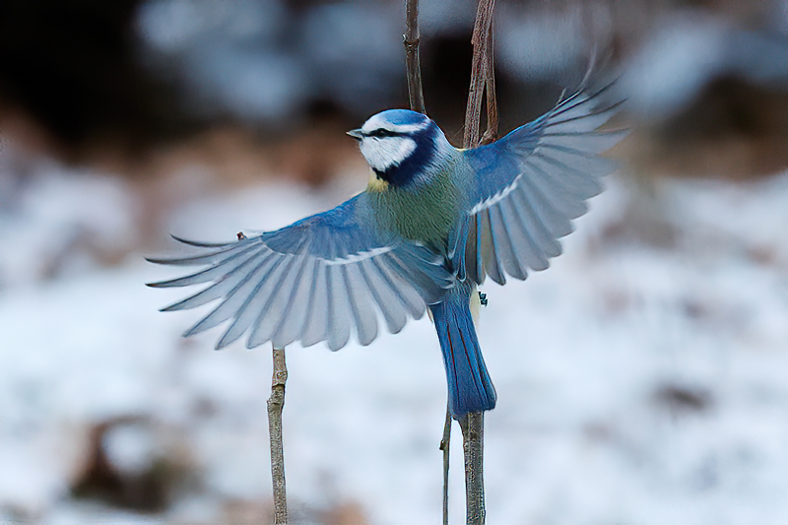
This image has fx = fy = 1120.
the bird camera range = 16.0 inches.
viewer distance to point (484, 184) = 16.4 inches.
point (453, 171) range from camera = 16.2 inches.
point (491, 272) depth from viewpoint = 16.0 inches.
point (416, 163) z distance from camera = 15.8 inches.
